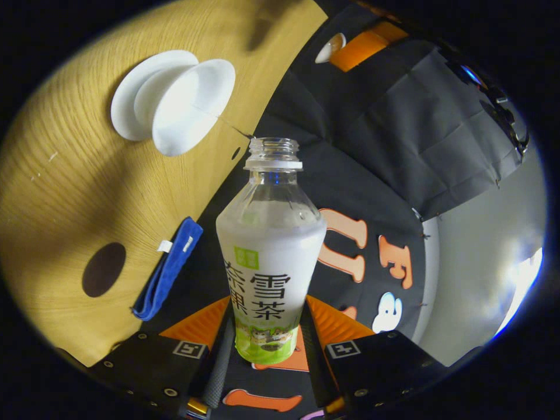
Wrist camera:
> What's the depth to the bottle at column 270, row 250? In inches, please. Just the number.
2.9
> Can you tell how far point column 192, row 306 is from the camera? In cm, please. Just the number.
33.9
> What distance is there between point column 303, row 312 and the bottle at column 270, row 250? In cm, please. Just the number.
7.5
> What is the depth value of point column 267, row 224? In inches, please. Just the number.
3.0
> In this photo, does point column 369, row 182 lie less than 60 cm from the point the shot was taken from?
no
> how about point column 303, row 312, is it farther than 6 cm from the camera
yes
